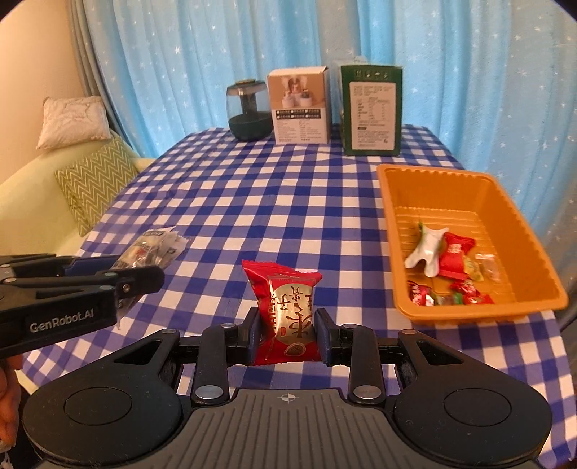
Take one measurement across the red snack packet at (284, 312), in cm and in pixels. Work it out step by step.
True size ≈ 5.0 cm
Opposite edges: (281, 265), (288, 361)
Apparent size = √((288 - 281)² + (361 - 265)²) = 96 px
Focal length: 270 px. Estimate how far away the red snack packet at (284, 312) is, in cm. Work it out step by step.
Depth = focal length · true size / apparent size = 270 · 5.0 / 96 = 14.1 cm
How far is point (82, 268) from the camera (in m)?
0.151
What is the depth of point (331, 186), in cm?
46.8
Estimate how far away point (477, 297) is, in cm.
25.2
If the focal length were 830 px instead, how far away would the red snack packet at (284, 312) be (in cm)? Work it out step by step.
Depth = focal length · true size / apparent size = 830 · 5.0 / 96 = 43.2 cm
